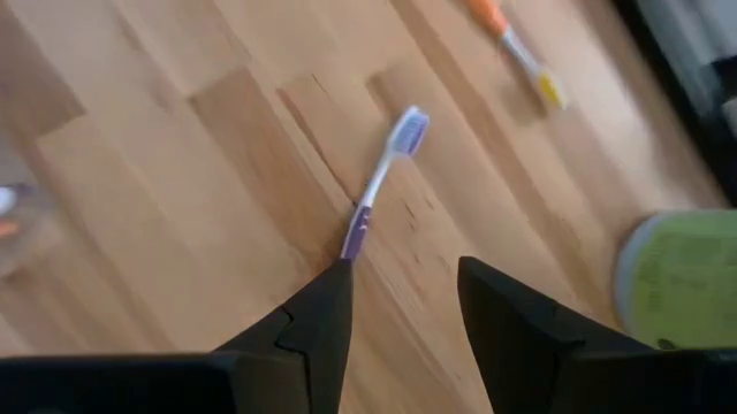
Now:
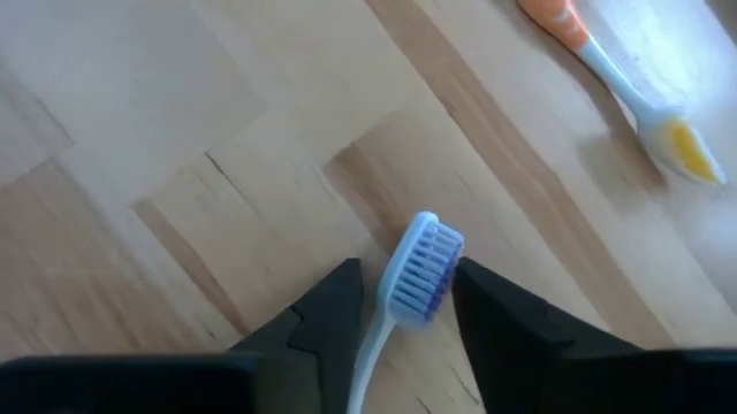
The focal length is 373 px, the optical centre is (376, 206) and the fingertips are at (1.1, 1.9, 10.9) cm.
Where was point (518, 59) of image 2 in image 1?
[467, 40]
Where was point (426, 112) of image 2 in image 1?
[420, 62]
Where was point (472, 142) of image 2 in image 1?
[442, 79]
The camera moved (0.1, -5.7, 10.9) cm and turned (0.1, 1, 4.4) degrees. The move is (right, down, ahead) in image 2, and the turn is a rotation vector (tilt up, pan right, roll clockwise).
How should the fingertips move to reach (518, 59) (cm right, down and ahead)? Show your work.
Match in image 1: (467, 40)
Lens distortion: small
With the camera's turn undone = (467, 40) rotated by (-0.1, -1, -4.4) degrees = (447, 35)
Disparity in x = 447 - 518 = -71 px
Pixels from centre = 447 - 376 = 71 px
Depth = (focal length * move right - pixels from centre * move ahead) / disparity = (373 * 0.1 - 71 * 10.9) / (-71) = (37.3 - 773.9) / (-71) = -736.6 / (-71) = 10.4 cm
Right of the camera = (x - centre x) * depth / focal length = (518 - 376) * 10.4 / 373 = 4.0 cm
Down from the camera = (y - centre y) * depth / focal length = (59 - 206) * 10.4 / 373 = -4.1 cm
From the fingertips = (right, down, depth) - fingertips = (4.0, -4.1, 10.4) - (1.1, 1.9, 10.9) = (2.9, -6.0, -0.5) cm
Would closing now pinch that exact spot? no
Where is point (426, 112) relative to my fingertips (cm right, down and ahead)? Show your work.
Match in image 1: (420, 62)
Lens distortion: small
With the camera's turn undone = (420, 62) rotated by (-0.1, -1, -4.4) degrees = (402, 60)
Disparity in y = 60 - 112 = -52 px
Pixels from centre = 60 - 206 = -146 px
Depth = (focal length * move down - pixels from centre * move ahead) / disparity = (373 * (-5.7) - (-146) * 10.9) / (-52) = (-2126.1 - (-1591.4)) / (-52) = -534.7 / (-52) = 10.3 cm
Right of the camera = (x - centre x) * depth / focal length = (426 - 376) * 10.3 / 373 = 1.4 cm
Down from the camera = (y - centre y) * depth / focal length = (112 - 206) * 10.3 / 373 = -2.6 cm
From the fingertips = (right, down, depth) - fingertips = (1.4, -2.6, 10.3) - (1.1, 1.9, 10.9) = (0.3, -4.5, -0.6) cm
Would closing now pinch that exact spot? no
